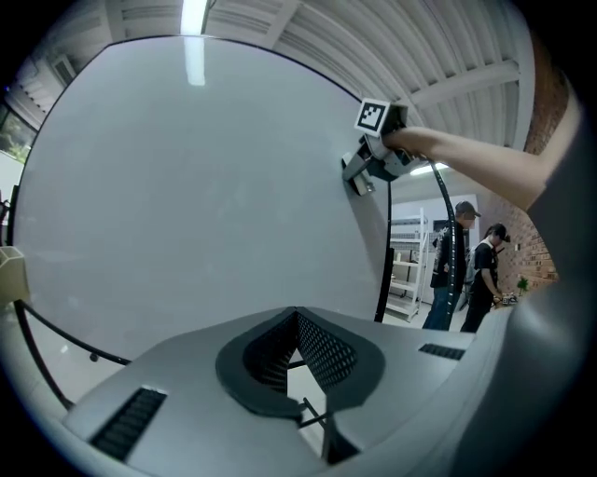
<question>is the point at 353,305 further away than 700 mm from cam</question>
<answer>No.</answer>
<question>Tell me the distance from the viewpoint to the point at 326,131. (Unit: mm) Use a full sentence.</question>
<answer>Along the camera's viewing axis, the point at 326,131 is 303 mm out.</answer>
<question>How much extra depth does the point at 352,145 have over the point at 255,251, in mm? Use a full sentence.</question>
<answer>Along the optical axis, the point at 352,145 lies beyond the point at 255,251 by 114 mm.</answer>
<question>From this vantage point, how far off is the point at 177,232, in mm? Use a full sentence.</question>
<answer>The depth of the point at 177,232 is 175 mm.</answer>
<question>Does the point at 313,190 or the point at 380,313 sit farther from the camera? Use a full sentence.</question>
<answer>Comparing how far the point at 313,190 and the point at 380,313 are from the camera, the farther is the point at 380,313.</answer>
